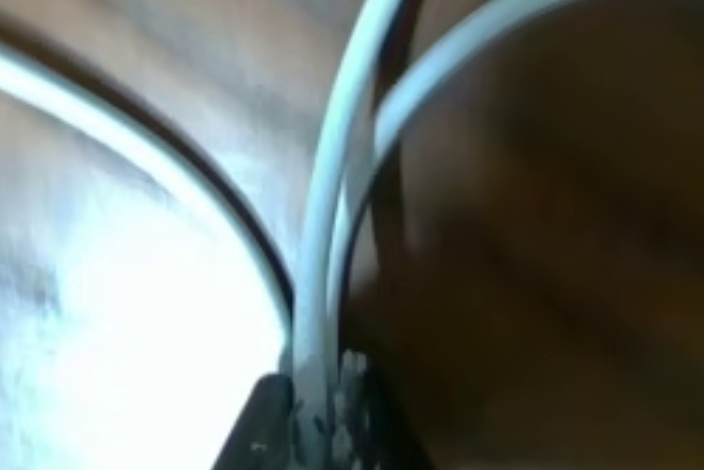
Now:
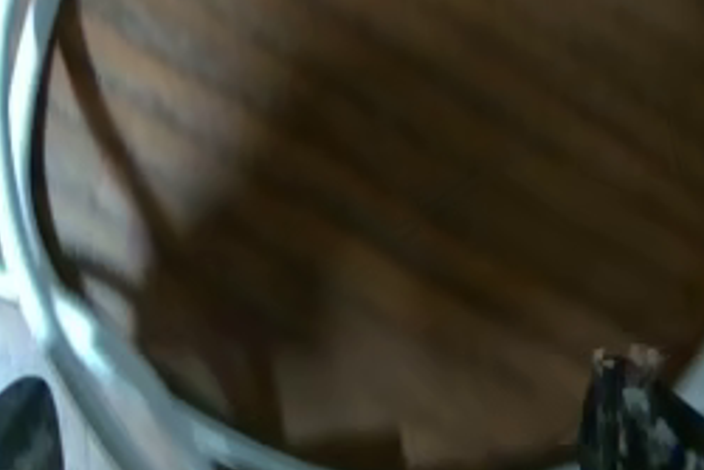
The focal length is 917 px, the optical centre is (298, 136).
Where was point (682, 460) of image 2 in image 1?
on the gripper
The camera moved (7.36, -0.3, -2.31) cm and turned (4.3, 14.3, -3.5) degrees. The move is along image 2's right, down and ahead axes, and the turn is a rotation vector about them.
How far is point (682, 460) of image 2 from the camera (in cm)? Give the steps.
Same point in image 1: it moves with the camera, so can't triangulate
Estimated depth ≈ 7.7 cm
